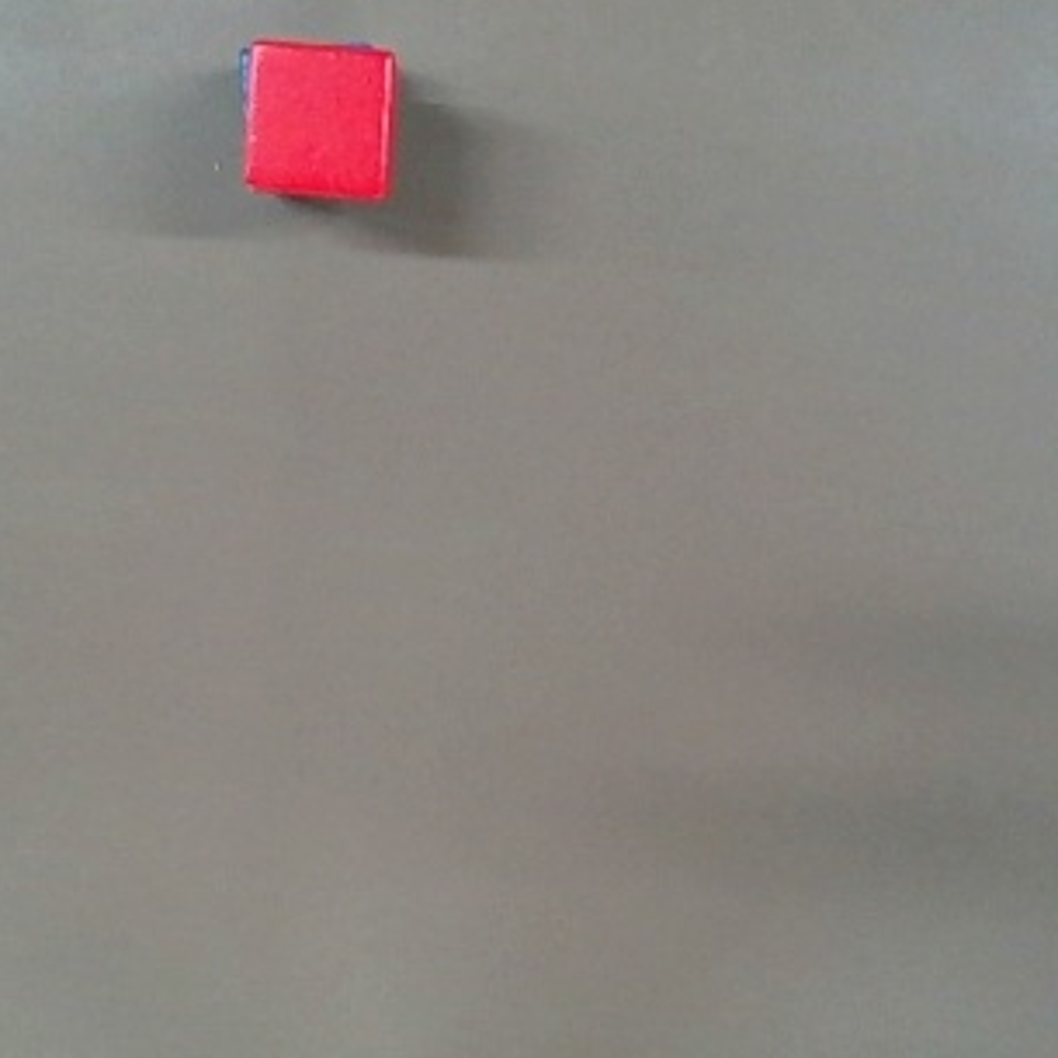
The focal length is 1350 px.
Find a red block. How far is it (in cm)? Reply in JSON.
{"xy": [313, 95], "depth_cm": 45.6}
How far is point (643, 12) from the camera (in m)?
0.53
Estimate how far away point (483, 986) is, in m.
0.66
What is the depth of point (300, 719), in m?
0.62
